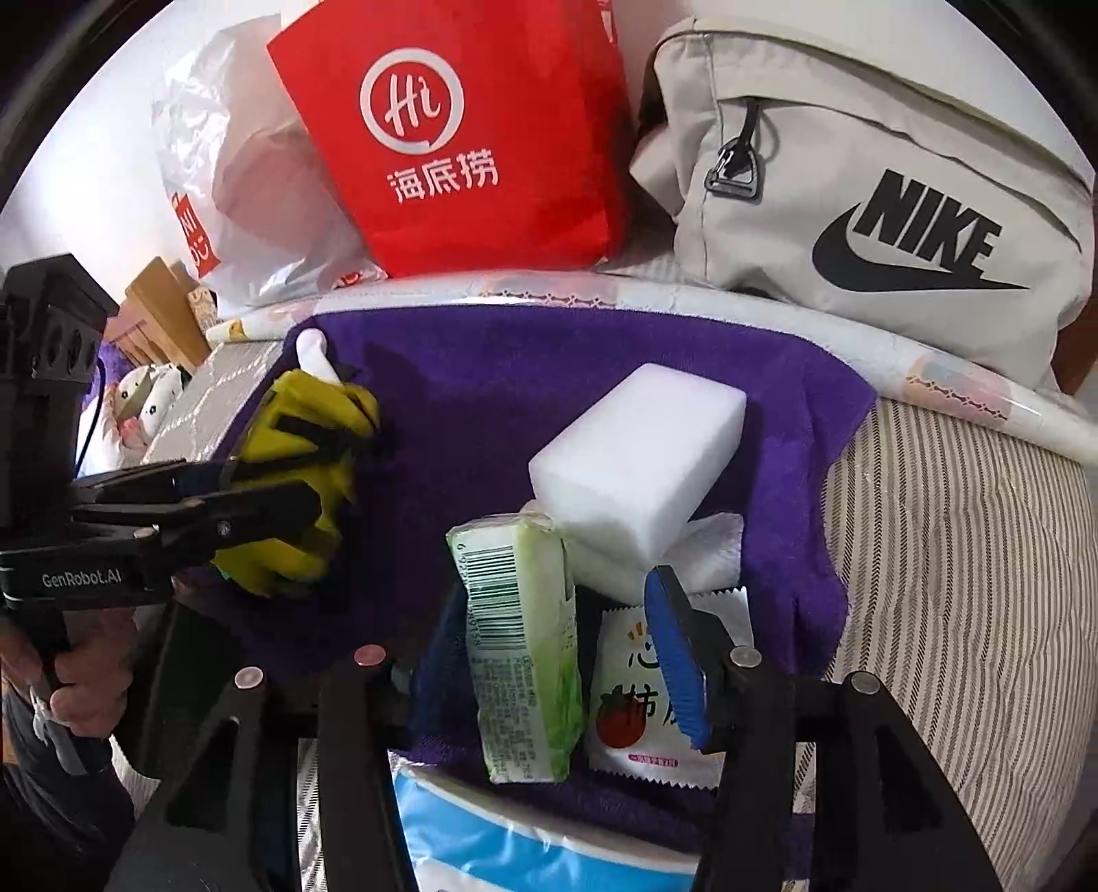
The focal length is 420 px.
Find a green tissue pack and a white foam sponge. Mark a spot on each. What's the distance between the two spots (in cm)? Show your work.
Green tissue pack: pixel (520, 621), depth ≈ 10.1 cm
White foam sponge: pixel (635, 466), depth ≈ 13.6 cm
Gap across the image ≈ 5.2 cm
Depth gap = 13.6 - 10.1 = 3.5 cm
Distance = sqrt(gap across the image^2 + depth gap^2) = sqrt(5.2^2 + 3.5^2) = 6.3 cm
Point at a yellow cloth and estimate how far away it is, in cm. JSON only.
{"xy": [268, 568], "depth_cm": 14.3}
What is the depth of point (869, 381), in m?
0.171
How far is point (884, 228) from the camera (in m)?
0.140
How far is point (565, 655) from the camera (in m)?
0.109
